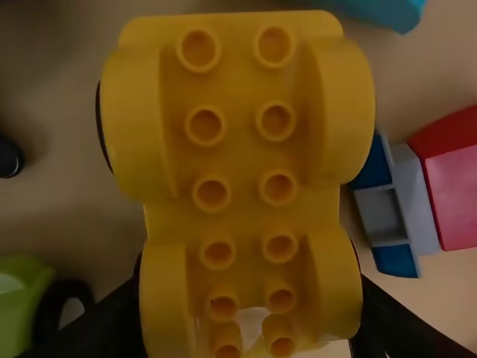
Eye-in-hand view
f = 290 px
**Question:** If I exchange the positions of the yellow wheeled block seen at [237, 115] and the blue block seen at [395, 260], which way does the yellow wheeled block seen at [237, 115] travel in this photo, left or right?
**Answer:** right

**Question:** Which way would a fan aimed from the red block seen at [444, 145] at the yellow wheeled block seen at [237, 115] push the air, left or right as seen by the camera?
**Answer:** left

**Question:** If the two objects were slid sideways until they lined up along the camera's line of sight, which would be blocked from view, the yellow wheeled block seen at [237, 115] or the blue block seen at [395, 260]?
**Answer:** the blue block

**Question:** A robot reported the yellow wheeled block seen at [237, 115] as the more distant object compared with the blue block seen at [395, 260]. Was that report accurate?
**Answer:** no

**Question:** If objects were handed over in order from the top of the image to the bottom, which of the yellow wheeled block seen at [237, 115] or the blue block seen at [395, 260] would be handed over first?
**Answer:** the yellow wheeled block

